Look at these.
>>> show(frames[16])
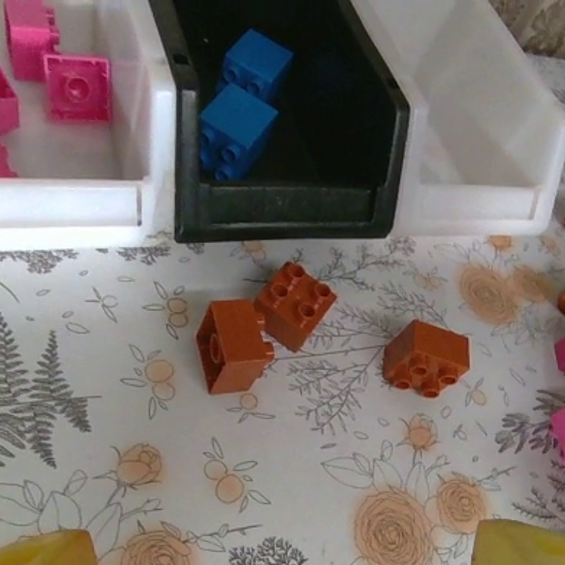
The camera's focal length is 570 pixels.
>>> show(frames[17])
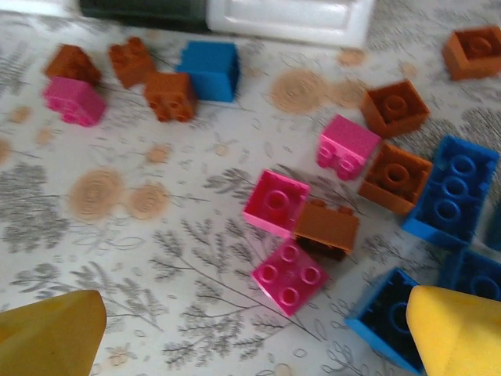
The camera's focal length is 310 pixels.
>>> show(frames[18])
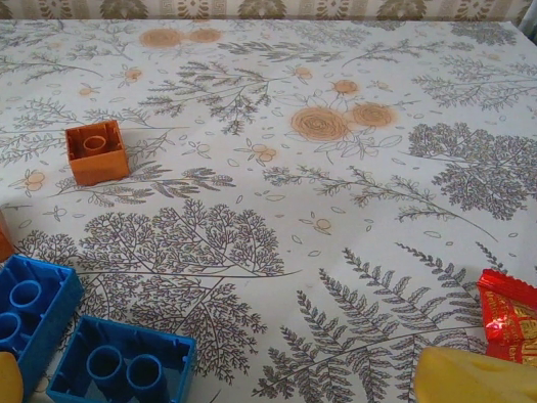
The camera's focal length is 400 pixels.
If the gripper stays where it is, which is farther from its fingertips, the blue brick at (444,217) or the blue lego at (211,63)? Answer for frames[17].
The blue lego.
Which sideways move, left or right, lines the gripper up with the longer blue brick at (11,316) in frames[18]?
Left.
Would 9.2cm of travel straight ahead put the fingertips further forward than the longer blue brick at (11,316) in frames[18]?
Yep.
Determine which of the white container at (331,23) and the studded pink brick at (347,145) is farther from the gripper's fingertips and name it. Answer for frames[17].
The white container.
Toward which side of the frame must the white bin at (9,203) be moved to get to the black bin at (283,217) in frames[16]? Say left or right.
Right.
